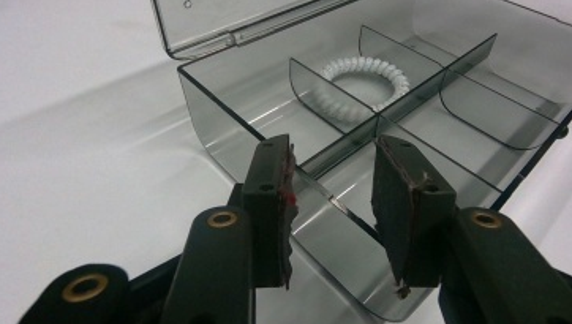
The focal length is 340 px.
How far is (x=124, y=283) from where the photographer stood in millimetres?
58

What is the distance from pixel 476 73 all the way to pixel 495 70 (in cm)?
1.7

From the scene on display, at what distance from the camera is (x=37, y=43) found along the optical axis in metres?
0.237

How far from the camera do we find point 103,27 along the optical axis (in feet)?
0.832

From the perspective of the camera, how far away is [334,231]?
0.106 m

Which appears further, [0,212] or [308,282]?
[0,212]

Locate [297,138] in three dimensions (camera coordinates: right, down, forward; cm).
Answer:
(0.6, -1.2, 17.7)

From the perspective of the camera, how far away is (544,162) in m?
0.169

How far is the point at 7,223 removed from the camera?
145 millimetres

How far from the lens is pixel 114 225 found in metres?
0.145

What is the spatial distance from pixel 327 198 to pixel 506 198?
0.163 feet

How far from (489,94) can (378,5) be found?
86 millimetres

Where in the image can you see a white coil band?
(362, 86)

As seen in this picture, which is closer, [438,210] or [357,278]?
[438,210]

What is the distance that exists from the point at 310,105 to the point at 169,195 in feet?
0.290

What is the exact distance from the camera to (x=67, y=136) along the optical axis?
17.8 cm

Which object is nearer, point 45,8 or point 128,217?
point 128,217

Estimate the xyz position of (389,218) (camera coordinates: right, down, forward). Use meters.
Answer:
(0.027, 0.015, 0.089)
